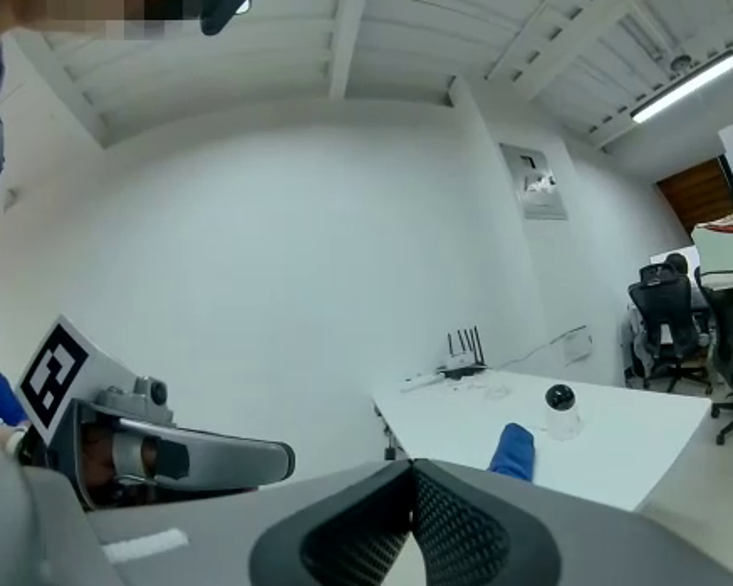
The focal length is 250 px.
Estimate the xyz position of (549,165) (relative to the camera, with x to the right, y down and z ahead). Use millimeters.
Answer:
(1321, -1034, 1560)

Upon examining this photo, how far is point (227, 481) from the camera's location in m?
0.11

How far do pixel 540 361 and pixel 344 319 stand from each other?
115.8cm

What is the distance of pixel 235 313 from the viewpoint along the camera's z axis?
4.061ft

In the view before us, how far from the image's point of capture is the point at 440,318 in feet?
4.57

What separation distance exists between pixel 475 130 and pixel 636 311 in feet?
7.00

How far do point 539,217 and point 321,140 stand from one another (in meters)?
1.46

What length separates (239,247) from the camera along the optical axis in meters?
1.31

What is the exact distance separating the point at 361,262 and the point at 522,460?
119.9 cm

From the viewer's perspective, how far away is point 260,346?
122.2 centimetres

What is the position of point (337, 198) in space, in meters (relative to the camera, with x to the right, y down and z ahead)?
(-0.167, -0.528, 1.442)

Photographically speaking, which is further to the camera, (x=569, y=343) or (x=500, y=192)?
(x=500, y=192)

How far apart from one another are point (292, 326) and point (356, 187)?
2.813 feet

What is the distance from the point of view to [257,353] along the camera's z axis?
121.3 centimetres

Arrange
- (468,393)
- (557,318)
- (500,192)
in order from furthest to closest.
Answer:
1. (500,192)
2. (557,318)
3. (468,393)

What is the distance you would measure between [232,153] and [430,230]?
1.26 metres

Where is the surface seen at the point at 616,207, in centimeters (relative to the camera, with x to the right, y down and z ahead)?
(264.9, -108.7, 196.2)

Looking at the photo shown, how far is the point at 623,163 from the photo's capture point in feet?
7.12

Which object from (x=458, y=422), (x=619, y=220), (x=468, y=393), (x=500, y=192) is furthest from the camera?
(x=619, y=220)

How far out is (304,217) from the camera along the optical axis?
4.564 feet

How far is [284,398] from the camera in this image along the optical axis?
1.18 meters

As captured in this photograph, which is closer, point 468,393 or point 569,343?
point 468,393

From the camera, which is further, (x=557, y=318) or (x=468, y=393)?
(x=557, y=318)
